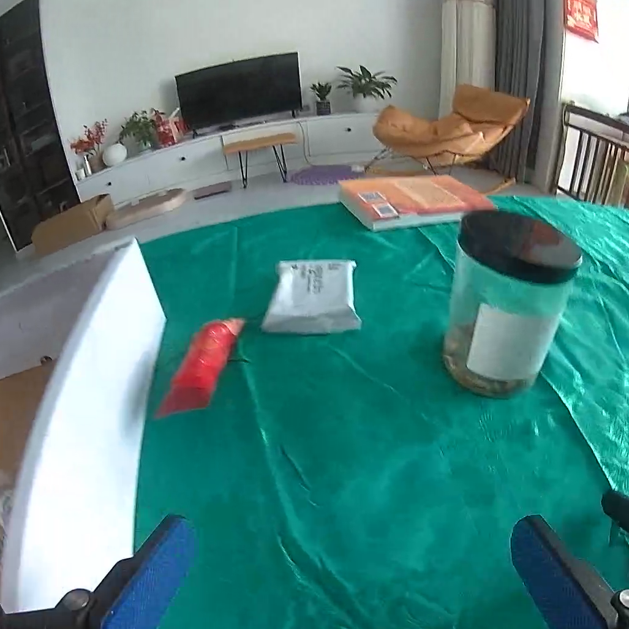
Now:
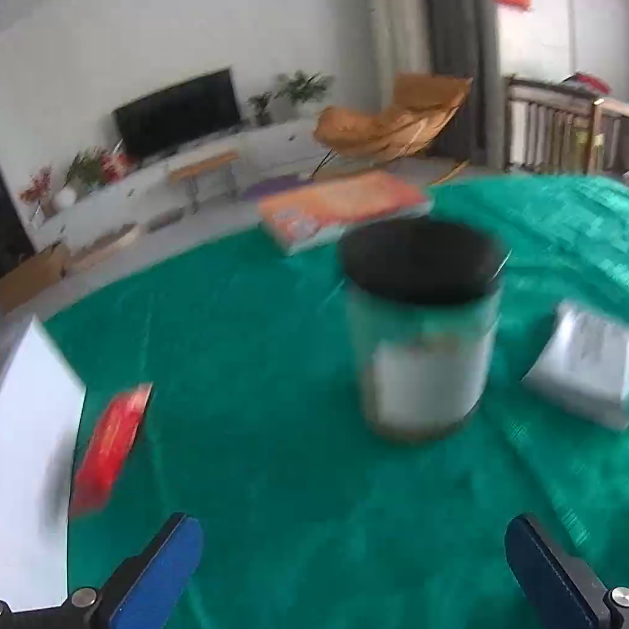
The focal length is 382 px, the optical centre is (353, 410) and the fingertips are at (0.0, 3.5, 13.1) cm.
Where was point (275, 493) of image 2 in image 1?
[366, 418]
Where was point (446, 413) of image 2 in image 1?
[516, 374]
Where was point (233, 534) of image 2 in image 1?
[327, 447]
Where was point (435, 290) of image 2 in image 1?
[534, 267]
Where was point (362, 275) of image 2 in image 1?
[479, 244]
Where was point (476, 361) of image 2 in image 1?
[545, 337]
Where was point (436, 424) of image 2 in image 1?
[506, 381]
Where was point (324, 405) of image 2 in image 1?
[410, 354]
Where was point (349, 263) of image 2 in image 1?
[467, 233]
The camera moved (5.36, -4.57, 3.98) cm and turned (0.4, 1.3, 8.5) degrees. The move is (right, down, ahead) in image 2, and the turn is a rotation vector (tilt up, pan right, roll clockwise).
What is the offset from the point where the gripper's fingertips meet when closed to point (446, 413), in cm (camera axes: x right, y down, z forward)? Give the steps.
In image 1: (516, 374)
Lens distortion: too large to triangulate
Depth by eye ≈ 21.8 cm
Right of the camera = (x - centre x) * depth / focal length = (446 - 353) * 21.8 / 382 = 5.3 cm
Down from the camera = (y - centre y) * depth / focal length = (413 - 410) * 21.8 / 382 = 0.2 cm
Offset = (right, down, depth) - fingertips = (5.3, 0.2, 21.8) - (0.0, 3.5, 13.1) = (5.3, -3.3, 8.7) cm
Between the fingers? no
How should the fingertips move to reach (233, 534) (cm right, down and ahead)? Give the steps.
In image 1: (327, 447)
Lens distortion: too large to triangulate
Depth by eye ≈ 21.4 cm
Right of the camera ≈ -7.2 cm
Down from the camera ≈ 7.5 cm
Offset = (right, down, depth) - fingertips = (-7.2, 7.5, 21.4) - (0.0, 3.5, 13.1) = (-7.2, 4.0, 8.3) cm
Between the fingers? no
